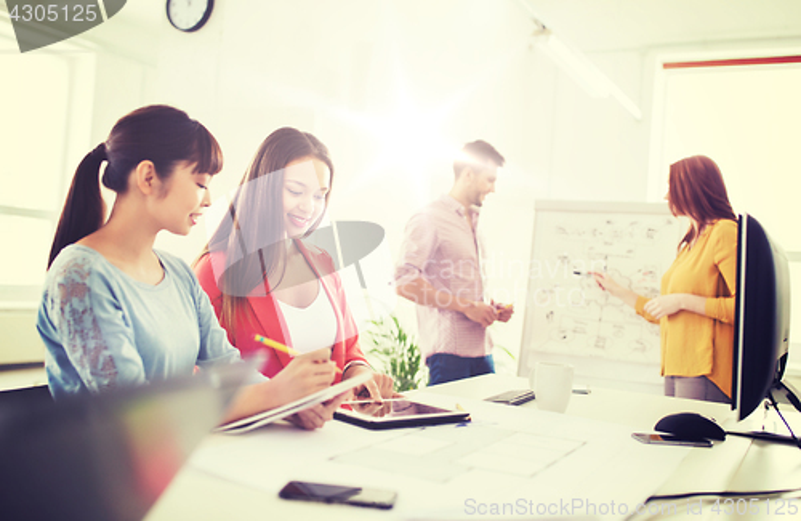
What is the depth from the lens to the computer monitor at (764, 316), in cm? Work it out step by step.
Edges: (747, 214), (741, 419)
Actual size across the view: about 36.5 cm
Size in pixels = sqrt((747 - 741)^2 + (419 - 214)^2) = 205 px
Focal length: about 560 px
Distance = focal length * actual size / size in pixels = 560 * 36.5 / 205 = 99.7 cm
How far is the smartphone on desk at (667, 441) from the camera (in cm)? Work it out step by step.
Edges: (632, 437), (711, 442)
Actual size across the view: about 14.2 cm
Size in pixels = sqrt((711 - 632)^2 + (442 - 437)^2) = 79 px
Distance = focal length * actual size / size in pixels = 560 * 14.2 / 79 = 100.7 cm
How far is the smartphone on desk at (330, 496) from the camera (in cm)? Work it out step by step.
Edges: (281, 489), (395, 501)
Actual size across the view: about 13.0 cm
Size in pixels = sqrt((395 - 281)^2 + (501 - 489)^2) = 115 px
Distance = focal length * actual size / size in pixels = 560 * 13.0 / 115 = 63.3 cm
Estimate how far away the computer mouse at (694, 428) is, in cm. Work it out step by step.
Edges: (654, 426), (726, 432)
Actual size across the view: about 13.6 cm
Size in pixels = sqrt((726 - 654)^2 + (432 - 426)^2) = 72 px
Distance = focal length * actual size / size in pixels = 560 * 13.6 / 72 = 105.8 cm
